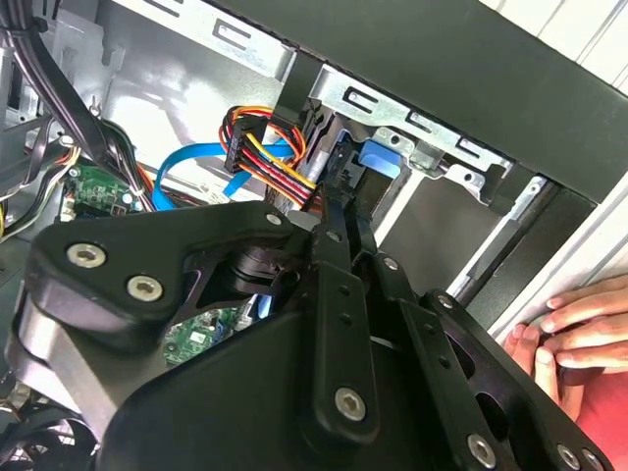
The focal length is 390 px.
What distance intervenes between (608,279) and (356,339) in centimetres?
43.4

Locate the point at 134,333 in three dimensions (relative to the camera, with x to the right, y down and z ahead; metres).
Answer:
(-0.031, 0.018, 0.068)

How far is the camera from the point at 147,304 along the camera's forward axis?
0.070 meters

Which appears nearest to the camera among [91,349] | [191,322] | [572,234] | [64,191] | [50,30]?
[91,349]

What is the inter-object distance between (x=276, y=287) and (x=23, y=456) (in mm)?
369

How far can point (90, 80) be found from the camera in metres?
0.226

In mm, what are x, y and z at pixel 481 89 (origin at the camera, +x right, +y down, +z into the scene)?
(57, -48, 130)

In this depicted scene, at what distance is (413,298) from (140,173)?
0.654ft

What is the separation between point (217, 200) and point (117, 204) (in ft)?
0.313

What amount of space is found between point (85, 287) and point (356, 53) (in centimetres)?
10.3

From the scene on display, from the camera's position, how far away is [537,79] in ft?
0.424

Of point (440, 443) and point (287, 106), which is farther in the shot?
point (287, 106)

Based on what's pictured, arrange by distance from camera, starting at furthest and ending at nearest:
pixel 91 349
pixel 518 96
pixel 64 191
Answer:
pixel 64 191, pixel 518 96, pixel 91 349

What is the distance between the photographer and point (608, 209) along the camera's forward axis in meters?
0.355

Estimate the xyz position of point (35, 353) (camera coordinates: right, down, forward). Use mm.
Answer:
(-53, 23, 74)

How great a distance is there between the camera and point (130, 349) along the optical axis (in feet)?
0.230

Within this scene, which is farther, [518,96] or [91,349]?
[518,96]

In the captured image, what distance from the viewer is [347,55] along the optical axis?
12.4 cm

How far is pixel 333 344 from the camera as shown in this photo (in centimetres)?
7.7

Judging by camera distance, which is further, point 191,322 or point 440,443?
point 191,322

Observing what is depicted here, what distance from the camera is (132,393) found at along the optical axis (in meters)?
0.060

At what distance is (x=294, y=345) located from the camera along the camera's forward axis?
3.21 inches

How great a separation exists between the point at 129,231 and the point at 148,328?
0.079 feet
